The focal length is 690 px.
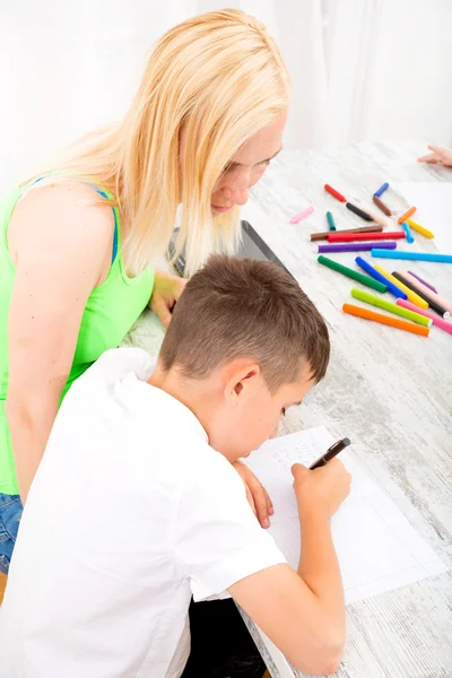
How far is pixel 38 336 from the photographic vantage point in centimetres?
92

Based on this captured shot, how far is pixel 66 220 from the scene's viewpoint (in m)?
0.92

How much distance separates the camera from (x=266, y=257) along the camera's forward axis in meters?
1.33

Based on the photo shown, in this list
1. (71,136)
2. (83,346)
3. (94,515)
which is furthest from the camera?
(71,136)

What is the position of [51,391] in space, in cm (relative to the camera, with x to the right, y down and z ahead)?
(-25, 7, 98)

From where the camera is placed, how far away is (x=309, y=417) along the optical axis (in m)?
1.01

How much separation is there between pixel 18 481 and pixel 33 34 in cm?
142

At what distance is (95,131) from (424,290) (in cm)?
62

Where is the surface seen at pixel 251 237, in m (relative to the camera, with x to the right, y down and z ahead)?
(0.05, -0.20, 1.37)

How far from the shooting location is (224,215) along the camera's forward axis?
1.19 m

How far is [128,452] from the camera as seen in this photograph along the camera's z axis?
0.73 metres

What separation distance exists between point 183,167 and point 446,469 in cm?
54

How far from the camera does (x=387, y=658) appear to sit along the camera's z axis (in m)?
0.70

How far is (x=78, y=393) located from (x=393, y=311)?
1.97 feet

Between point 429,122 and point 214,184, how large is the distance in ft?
6.56

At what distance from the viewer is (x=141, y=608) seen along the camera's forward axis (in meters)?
0.80

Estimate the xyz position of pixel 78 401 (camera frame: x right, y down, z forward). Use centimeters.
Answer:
(-17, 7, 81)

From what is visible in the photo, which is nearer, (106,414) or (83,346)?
(106,414)

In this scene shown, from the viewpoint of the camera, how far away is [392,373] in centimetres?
108

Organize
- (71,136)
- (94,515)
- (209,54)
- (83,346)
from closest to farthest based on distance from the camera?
(94,515)
(209,54)
(83,346)
(71,136)

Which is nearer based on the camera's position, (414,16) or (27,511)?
(27,511)

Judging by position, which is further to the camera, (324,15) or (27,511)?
(324,15)

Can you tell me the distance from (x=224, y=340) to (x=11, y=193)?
0.42 meters
